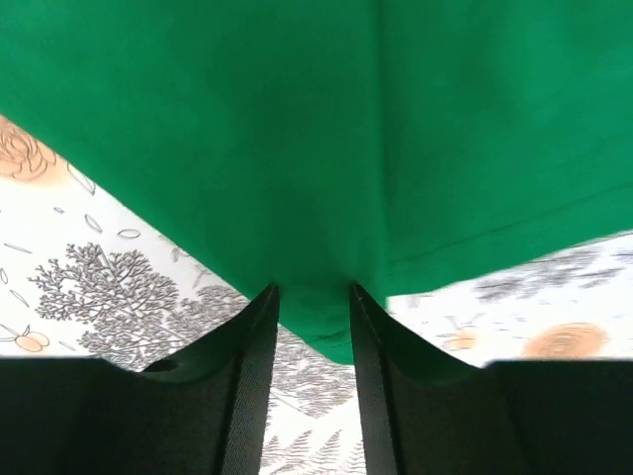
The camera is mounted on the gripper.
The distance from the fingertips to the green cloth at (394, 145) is 6.2 cm.
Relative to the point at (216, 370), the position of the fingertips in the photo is higher.
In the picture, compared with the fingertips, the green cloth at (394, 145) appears higher.
